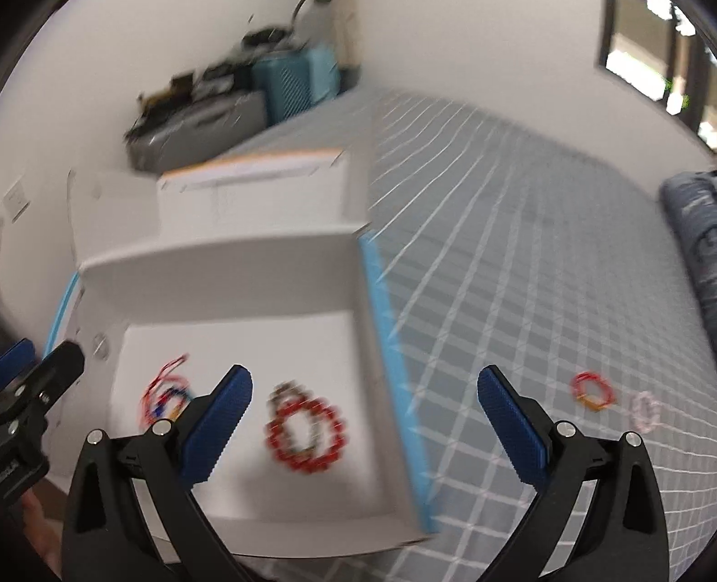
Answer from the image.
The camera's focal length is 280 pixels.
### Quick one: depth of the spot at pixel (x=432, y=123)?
79.1 centimetres

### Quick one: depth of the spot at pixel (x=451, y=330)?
31.4 centimetres

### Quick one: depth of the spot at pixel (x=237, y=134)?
72.9 centimetres

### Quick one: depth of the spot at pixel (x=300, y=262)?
25.4 centimetres

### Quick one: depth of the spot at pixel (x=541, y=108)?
72.2 centimetres

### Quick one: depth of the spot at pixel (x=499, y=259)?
40.9 centimetres

